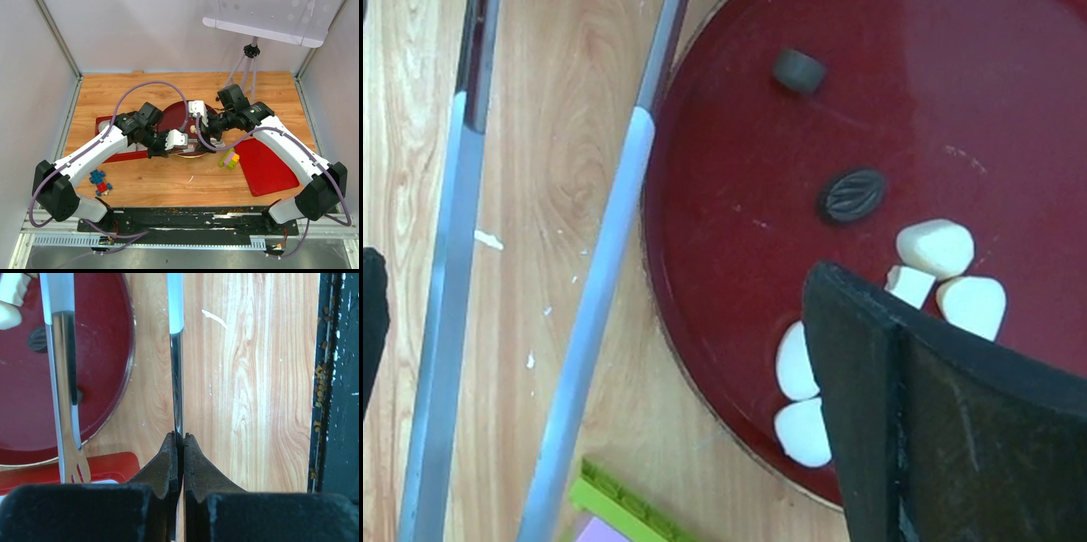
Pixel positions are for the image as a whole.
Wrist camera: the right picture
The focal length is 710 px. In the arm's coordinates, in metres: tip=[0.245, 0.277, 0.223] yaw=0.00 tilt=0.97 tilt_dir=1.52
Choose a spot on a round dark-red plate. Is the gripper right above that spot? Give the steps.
Round dark-red plate: pixel (1064, 77)
Where the gripper would land: (588, 259)
Error right in the image ≈ 0.248 m
Error up in the image ≈ 0.092 m
Image right, in the arm's axes = (cos(yaw), sin(yaw)) = (cos(0.00), sin(0.00)) = (1.000, 0.000)
Image up, in the arm's axes = (-sin(yaw), cos(yaw)) = (0.000, 1.000)
Move = error right × image right + error up × image up = 0.248 × (1.000, 0.000) + 0.092 × (0.000, 1.000) = (0.248, 0.092) m
Goal = tip + move = (0.245, 0.277) + (0.248, 0.092) = (0.493, 0.369) m
Distance to move = √(0.248² + 0.092²) = 0.265 m
Lined up (within 0.02 m)? 0.265 ≥ 0.02, so no
